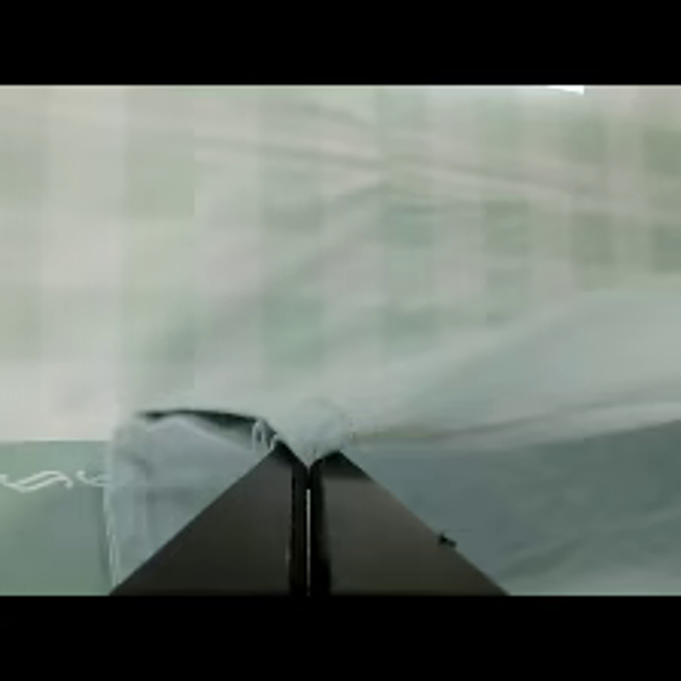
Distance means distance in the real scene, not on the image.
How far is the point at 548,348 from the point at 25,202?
13.07 inches

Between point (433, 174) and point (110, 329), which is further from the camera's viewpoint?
point (433, 174)

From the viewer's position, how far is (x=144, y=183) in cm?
38.9

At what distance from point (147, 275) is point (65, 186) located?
2.36 inches

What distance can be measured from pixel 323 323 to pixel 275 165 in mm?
96

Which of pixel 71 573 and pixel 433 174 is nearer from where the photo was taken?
pixel 71 573

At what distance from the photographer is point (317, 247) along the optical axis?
1.397ft

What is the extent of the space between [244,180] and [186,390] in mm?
125

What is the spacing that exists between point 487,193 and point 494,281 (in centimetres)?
6.0

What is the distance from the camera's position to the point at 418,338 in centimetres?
44.5

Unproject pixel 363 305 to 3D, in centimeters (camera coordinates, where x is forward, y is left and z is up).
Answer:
(43.2, -2.7, 2.8)

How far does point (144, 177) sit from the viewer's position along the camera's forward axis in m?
0.389

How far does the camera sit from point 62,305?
0.360m

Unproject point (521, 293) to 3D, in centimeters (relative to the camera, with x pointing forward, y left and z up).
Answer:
(48.4, -13.5, 3.9)

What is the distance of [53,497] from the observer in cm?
34.4

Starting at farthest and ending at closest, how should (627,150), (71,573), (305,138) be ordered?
(627,150)
(305,138)
(71,573)

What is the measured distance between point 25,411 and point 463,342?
25.9cm

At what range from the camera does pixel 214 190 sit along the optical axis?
0.405m

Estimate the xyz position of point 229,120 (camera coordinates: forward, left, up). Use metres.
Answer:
(0.416, 0.050, 0.132)

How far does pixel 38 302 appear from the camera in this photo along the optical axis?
0.356 m

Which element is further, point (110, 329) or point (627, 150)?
point (627, 150)

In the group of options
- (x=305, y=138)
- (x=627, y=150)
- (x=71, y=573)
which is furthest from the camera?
(x=627, y=150)

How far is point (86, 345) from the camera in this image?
36.2 centimetres
